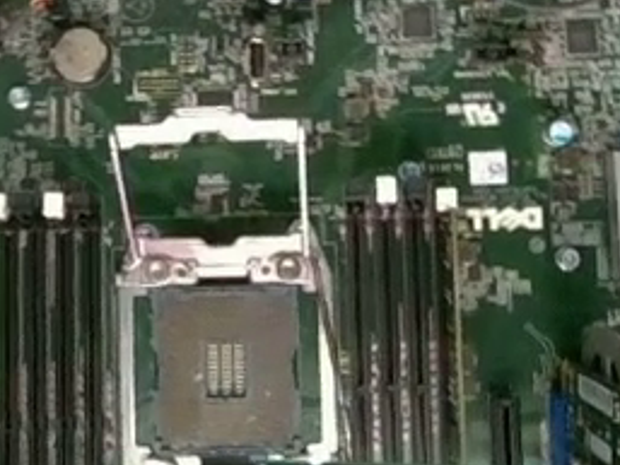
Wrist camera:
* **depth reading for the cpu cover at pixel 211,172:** 342 mm
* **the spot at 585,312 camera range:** 347 mm
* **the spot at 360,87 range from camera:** 342 mm
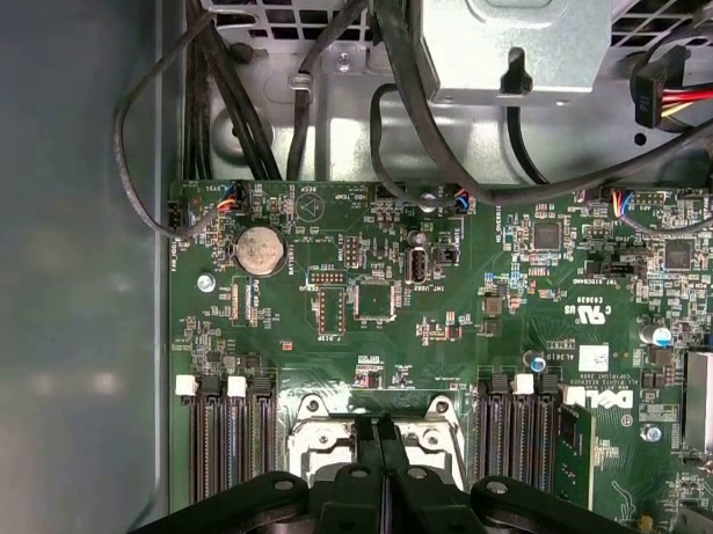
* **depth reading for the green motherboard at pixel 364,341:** 197 mm
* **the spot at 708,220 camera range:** 190 mm
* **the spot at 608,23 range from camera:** 117 mm
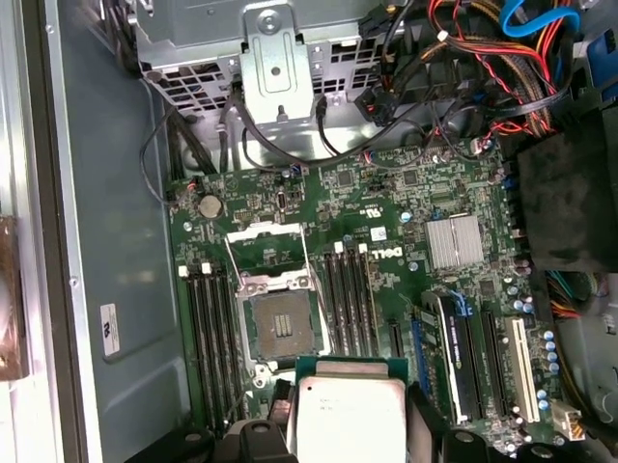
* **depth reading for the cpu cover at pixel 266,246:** 343 mm
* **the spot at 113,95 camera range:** 270 mm
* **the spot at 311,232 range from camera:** 342 mm
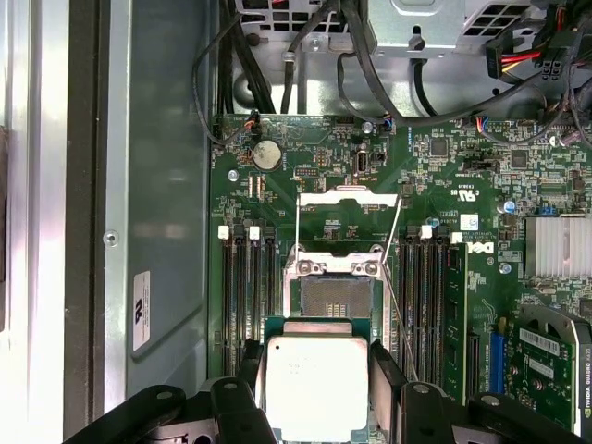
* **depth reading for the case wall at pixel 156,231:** 162 mm
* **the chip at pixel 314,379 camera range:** 146 mm
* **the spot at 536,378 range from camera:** 216 mm
